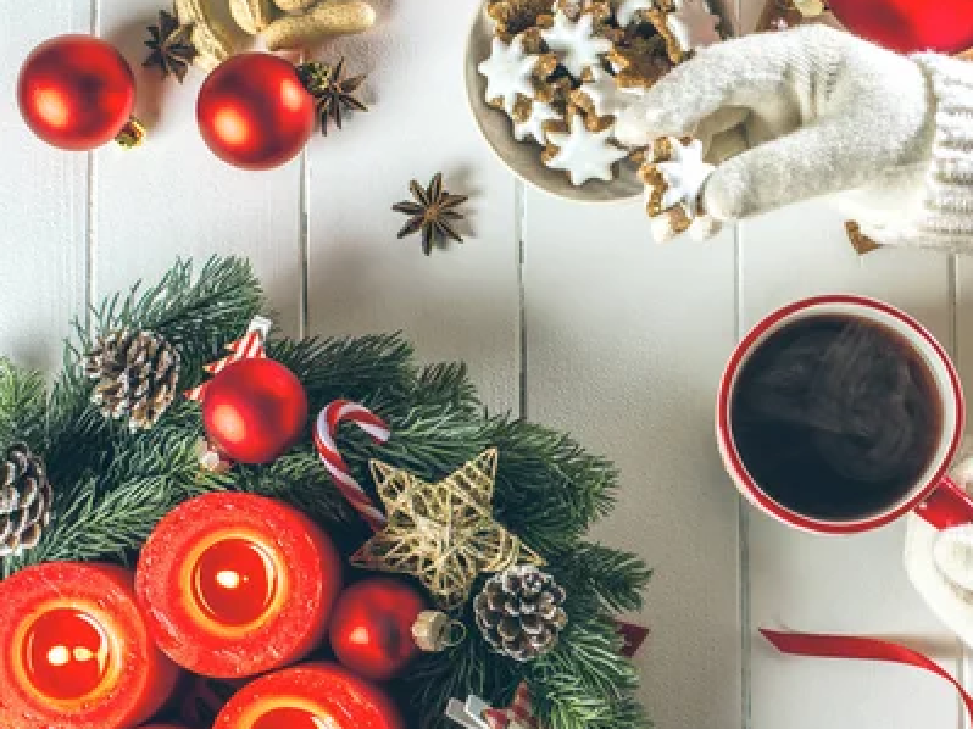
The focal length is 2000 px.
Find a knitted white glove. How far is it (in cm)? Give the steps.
Position in the image: (796, 120)
Edges: (625, 113), (932, 128)
Span in the image = √((932 - 625)² + (128 - 113)²) = 307 px
True span ≈ 11.0 cm
Distance from the camera = focal length · true span / span in the image = 2000 · 11.0 / 307 = 71.7 cm
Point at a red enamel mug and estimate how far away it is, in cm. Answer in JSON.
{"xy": [947, 415], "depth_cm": 75.7}
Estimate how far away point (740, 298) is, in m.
0.84
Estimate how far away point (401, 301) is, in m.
0.84
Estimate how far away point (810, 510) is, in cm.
75.8
